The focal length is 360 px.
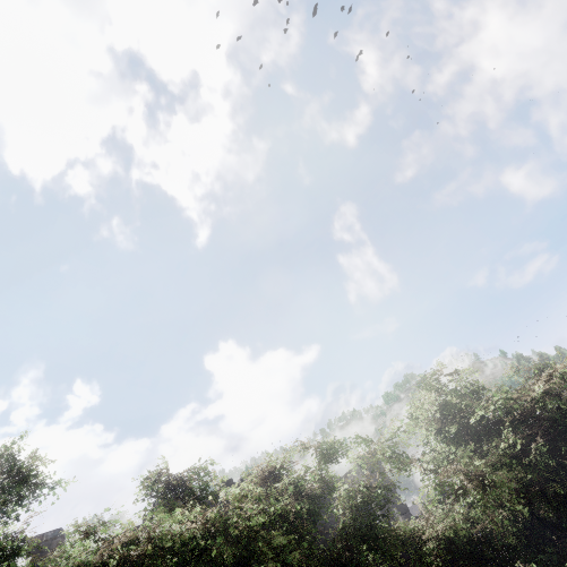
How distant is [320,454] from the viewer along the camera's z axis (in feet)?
41.8

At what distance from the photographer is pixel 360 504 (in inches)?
393

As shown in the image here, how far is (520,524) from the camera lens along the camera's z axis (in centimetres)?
1343

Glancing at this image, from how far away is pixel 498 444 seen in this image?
1334cm

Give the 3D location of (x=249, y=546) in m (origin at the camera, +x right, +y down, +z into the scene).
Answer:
(-0.73, 5.65, 8.25)

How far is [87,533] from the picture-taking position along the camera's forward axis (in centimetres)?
965

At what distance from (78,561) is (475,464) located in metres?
11.1

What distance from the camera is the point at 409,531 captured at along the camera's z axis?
1377 centimetres

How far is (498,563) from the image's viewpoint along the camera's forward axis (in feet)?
46.4

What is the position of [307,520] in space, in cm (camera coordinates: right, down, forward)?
(74, 737, 1189)

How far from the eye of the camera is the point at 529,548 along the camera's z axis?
1325cm

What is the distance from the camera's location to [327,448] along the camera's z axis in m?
12.6

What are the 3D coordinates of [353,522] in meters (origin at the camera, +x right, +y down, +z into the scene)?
(1.81, 6.17, 9.87)

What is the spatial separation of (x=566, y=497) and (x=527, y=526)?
2712 millimetres

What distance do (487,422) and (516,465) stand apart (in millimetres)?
4700
